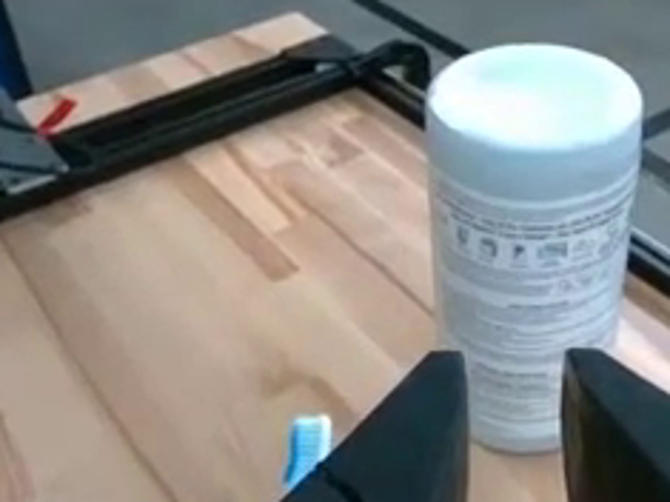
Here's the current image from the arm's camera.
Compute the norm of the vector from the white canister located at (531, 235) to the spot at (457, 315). 79 millimeters
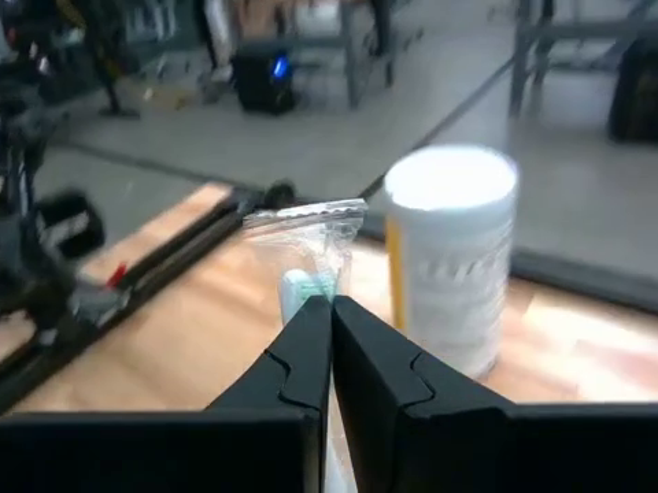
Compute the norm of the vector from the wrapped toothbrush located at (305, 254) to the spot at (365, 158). 2720 millimeters
